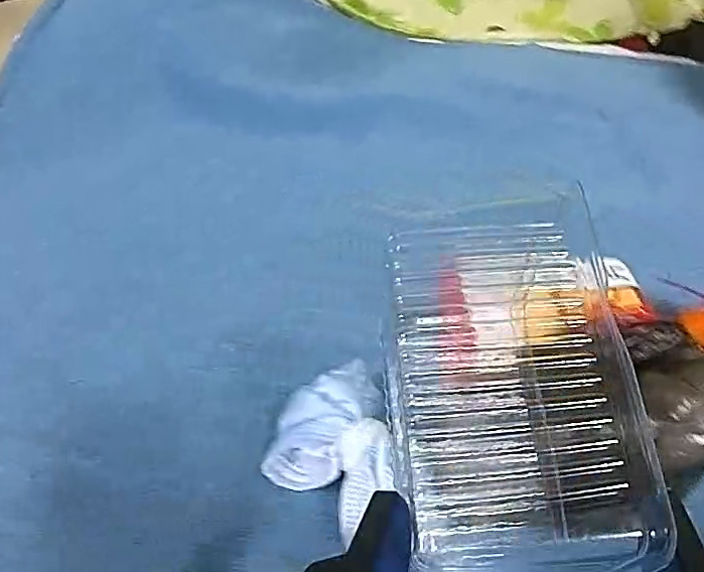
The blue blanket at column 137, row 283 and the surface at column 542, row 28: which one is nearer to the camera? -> the blue blanket at column 137, row 283
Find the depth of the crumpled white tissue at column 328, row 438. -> 22.4 centimeters
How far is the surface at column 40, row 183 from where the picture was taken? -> 41.0 centimeters
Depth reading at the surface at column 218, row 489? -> 23.1 centimeters
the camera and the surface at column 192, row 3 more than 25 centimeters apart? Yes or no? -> yes
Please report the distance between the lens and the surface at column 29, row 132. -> 43.9 centimeters
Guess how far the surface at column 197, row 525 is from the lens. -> 22.0 centimeters
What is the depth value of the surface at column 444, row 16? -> 67.5 centimeters
